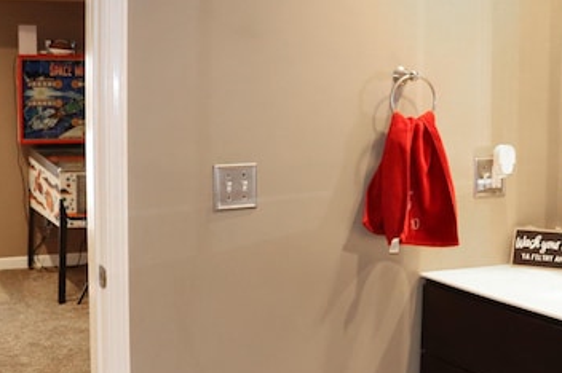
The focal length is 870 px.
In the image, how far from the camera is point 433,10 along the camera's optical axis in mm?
2567

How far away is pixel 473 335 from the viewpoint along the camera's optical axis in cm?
238

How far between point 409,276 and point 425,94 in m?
0.54

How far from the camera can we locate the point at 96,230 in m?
2.22

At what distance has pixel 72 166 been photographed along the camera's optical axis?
5944 mm

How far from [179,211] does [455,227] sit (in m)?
0.78

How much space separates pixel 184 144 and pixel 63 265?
370 centimetres

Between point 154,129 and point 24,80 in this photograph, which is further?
point 24,80

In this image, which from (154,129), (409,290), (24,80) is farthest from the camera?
(24,80)

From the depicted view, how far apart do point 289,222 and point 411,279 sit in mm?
447

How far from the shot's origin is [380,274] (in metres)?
2.55

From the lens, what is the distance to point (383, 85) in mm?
2506

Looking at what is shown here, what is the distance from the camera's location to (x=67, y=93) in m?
6.79

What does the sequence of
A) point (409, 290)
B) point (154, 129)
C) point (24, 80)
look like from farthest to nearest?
1. point (24, 80)
2. point (409, 290)
3. point (154, 129)

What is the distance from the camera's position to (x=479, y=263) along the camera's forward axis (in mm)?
2707

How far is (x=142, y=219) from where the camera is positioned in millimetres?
2208

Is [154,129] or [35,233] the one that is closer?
[154,129]

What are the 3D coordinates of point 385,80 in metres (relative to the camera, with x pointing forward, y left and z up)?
(2.51, -0.30, 0.30)

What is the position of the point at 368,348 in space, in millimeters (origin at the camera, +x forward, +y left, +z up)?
(2551, -255, -475)

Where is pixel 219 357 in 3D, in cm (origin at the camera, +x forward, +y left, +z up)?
(235, 17, -46)

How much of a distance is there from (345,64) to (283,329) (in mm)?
761

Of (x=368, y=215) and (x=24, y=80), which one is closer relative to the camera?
(x=368, y=215)

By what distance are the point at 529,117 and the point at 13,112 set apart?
496 cm
